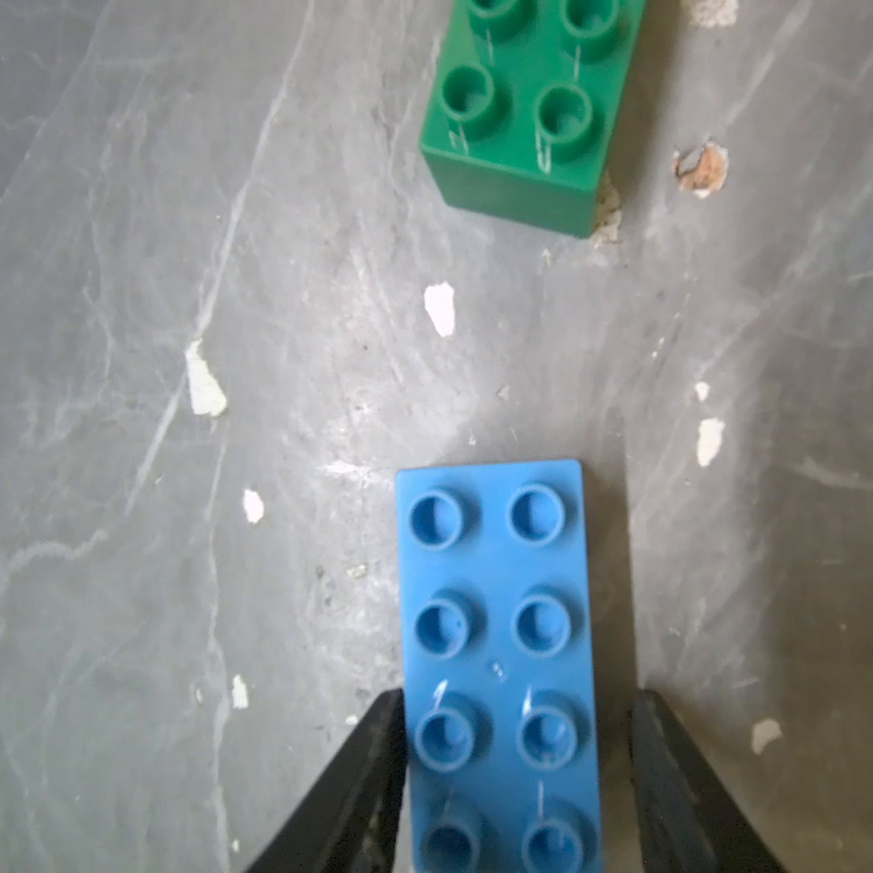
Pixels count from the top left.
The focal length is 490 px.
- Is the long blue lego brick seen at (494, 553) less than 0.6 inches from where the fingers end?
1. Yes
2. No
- 2
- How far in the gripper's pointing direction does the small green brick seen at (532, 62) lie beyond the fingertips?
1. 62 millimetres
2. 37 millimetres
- 2
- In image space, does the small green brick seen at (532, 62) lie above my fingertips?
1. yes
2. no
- 1
